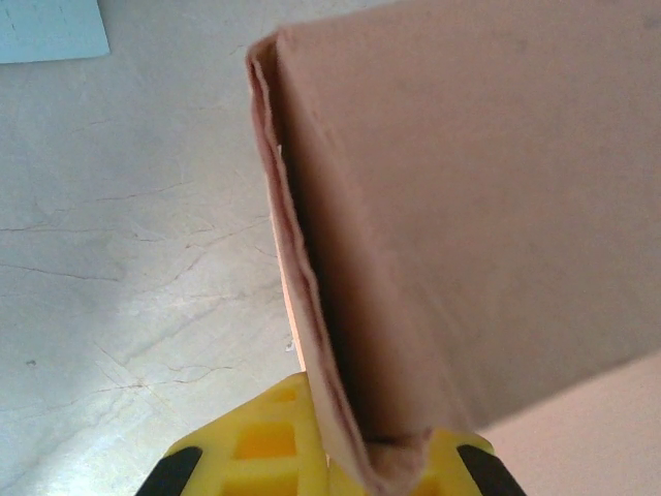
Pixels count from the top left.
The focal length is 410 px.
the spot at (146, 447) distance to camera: 0.248 metres
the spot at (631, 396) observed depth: 0.185 metres
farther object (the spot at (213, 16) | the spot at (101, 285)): The spot at (101, 285)
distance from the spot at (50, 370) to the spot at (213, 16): 0.194 metres
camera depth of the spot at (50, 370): 0.211 metres
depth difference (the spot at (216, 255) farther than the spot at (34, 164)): 0.040 metres
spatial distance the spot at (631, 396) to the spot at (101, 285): 0.259 metres
